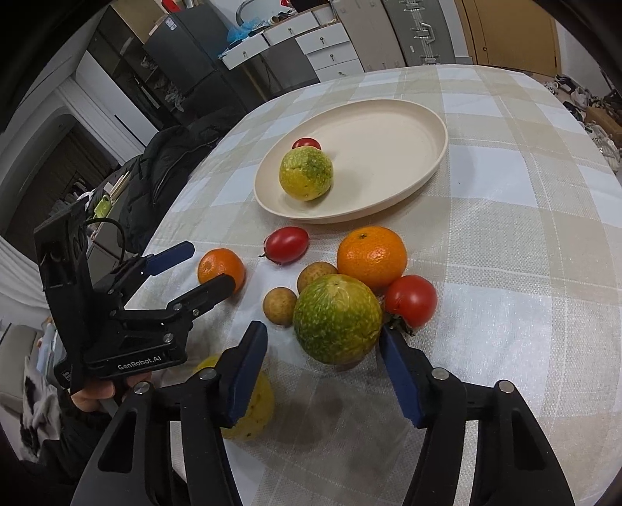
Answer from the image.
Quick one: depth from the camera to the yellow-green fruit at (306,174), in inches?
Approximately 7.3 inches.
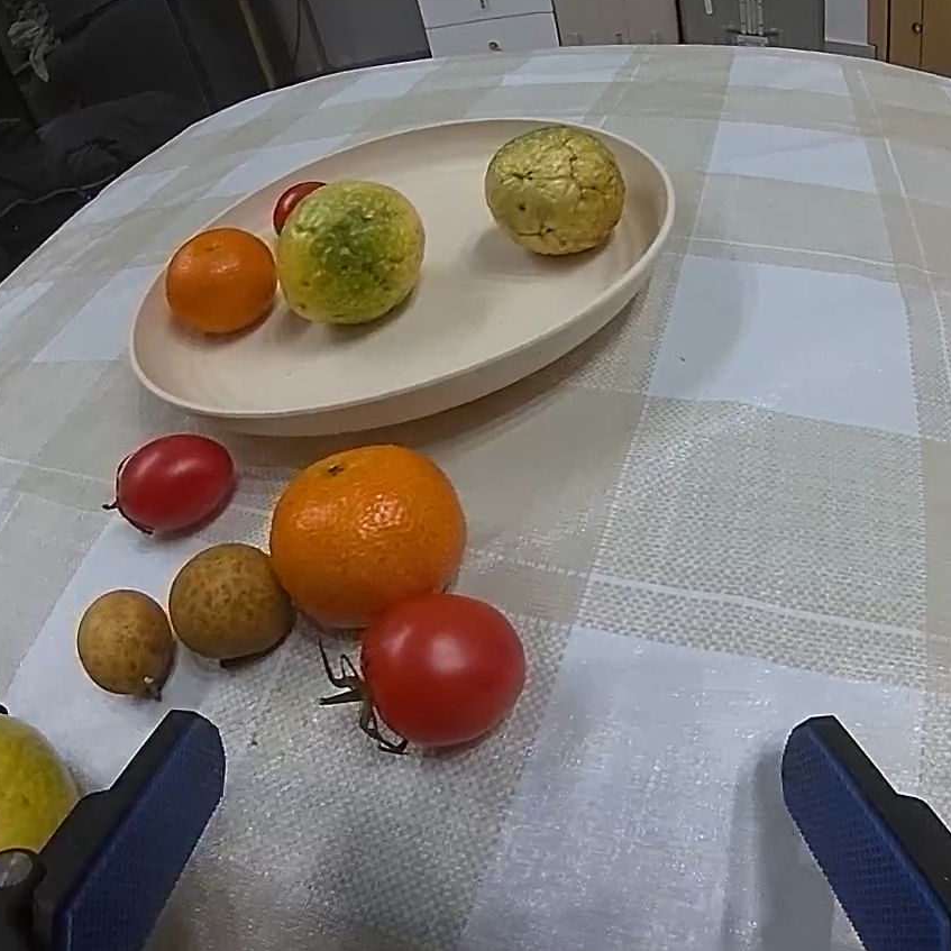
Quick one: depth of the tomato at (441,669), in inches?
Approximately 5.0 inches.
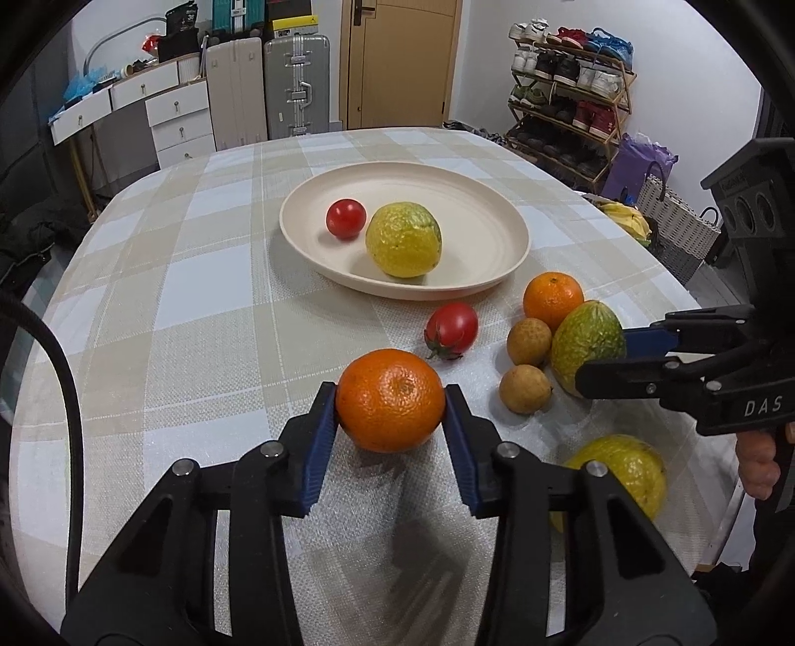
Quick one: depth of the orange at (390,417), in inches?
Approximately 3.6 inches.
